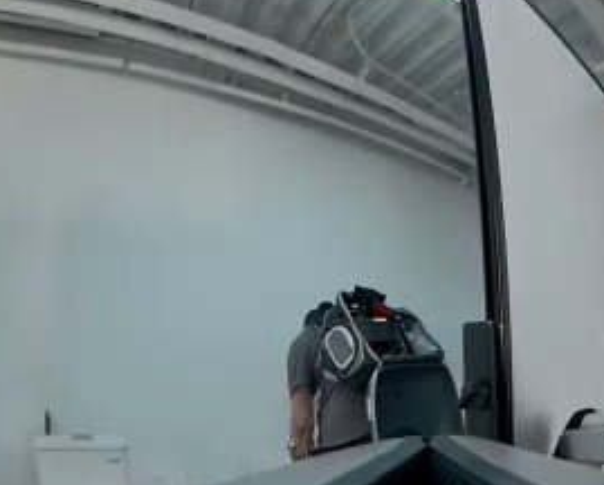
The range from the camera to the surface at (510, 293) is 24.5cm.
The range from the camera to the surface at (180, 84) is 197.9cm.
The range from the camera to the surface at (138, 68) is 178.2cm.
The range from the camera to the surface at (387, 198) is 236.1cm.
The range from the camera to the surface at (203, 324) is 171.9cm.
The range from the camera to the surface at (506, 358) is 22.5cm.
